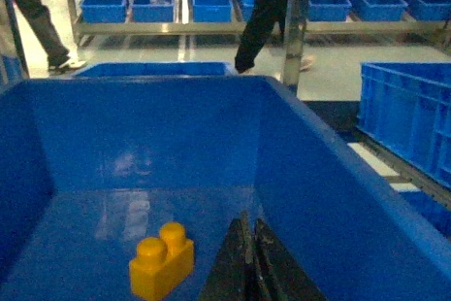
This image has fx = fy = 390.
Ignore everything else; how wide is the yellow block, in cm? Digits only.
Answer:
7.4
